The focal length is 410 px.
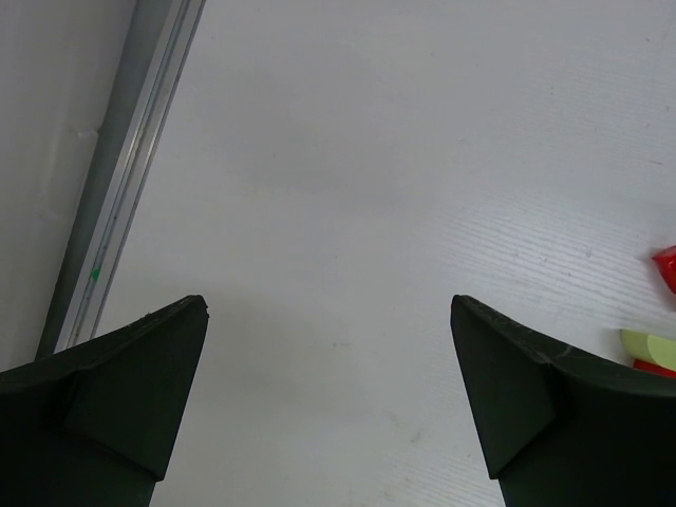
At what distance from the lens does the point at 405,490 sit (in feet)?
1.054

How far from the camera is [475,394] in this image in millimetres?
123

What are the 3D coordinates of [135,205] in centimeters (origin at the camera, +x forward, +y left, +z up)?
(35.9, 18.0, 4.7)

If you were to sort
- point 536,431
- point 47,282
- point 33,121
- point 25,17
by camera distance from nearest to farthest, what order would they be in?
point 536,431, point 25,17, point 33,121, point 47,282

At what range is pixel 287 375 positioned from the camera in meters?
0.334

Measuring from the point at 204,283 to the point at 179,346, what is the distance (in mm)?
227

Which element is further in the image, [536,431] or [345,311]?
[345,311]

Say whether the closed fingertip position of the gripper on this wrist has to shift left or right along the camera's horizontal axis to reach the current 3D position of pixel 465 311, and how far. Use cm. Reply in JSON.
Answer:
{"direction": "right", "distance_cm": 4.6}

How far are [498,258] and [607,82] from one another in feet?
0.545

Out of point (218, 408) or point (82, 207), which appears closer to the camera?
point (218, 408)

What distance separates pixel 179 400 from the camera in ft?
0.420

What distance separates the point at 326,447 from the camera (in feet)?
1.078

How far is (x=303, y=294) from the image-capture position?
1.106ft

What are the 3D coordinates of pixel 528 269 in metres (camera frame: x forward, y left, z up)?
(0.323, -0.147, -0.008)

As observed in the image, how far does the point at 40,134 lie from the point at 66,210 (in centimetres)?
8.1

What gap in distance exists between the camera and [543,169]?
1.071 feet

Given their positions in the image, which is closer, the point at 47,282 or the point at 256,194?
the point at 256,194

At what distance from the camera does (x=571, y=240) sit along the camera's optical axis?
32.1cm

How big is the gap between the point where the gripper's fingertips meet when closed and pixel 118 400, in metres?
0.073

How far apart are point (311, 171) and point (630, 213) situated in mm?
254

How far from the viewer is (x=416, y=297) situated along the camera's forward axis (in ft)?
1.080

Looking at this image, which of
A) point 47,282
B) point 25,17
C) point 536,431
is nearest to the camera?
point 536,431

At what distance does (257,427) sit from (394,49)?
1.088 feet

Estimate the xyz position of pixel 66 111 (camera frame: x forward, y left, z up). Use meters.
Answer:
(0.371, 0.250, 0.134)

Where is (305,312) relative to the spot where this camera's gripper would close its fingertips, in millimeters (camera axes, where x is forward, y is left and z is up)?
(187, 23, -26)

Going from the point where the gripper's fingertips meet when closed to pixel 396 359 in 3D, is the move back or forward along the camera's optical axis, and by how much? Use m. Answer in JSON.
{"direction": "forward", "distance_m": 0.178}

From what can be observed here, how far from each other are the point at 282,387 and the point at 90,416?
0.261 m
